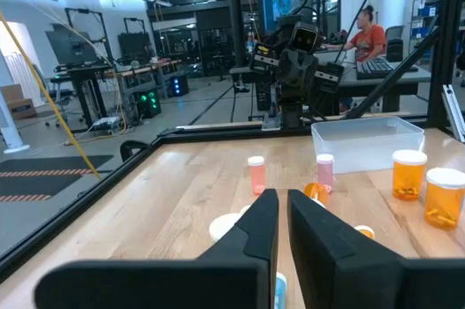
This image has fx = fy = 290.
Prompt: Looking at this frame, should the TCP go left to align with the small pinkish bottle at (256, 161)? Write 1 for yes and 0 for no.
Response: 1

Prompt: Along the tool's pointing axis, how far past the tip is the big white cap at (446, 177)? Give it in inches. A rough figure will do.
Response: Approximately 8in.

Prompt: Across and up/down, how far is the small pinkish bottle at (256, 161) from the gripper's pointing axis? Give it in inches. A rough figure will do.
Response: Shift 1in left and 4in down.

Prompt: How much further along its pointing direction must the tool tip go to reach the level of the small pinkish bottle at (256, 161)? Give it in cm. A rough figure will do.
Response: Still 33cm.

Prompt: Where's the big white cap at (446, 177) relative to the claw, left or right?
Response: Right for the big white cap at (446, 177).

